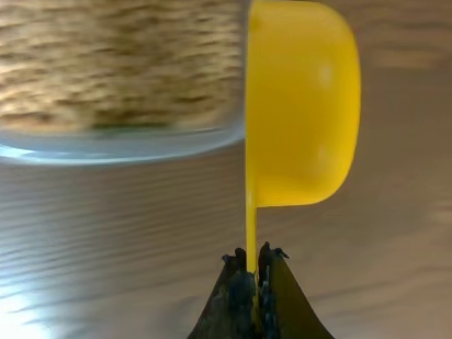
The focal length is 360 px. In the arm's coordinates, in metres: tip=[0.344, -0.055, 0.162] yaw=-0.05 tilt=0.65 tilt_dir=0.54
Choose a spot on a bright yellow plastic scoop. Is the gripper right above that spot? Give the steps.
Bright yellow plastic scoop: pixel (303, 66)
Going straight down, the gripper lands at: (110, 192)
Offset right in the picture ≈ 0.014 m
Offset up in the picture ≈ 0.059 m
Picture right, in the arm's axes = (cos(yaw), sin(yaw)) = (cos(-0.05), sin(-0.05)) = (0.999, -0.050)
Picture up, in the arm's axes = (-sin(yaw), cos(yaw)) = (0.050, 0.999)
Move = offset right × picture right + offset up × picture up = 0.014 × (0.999, -0.050) + 0.059 × (0.050, 0.999) = (0.017, 0.058) m
New position = tip + move = (0.344, -0.055) + (0.017, 0.058) = (0.361, 0.003) m
Length of the move = √(0.017² + 0.058²) = 0.060 m
Lined up (within 0.02 m)? 0.060 ≥ 0.02, so no
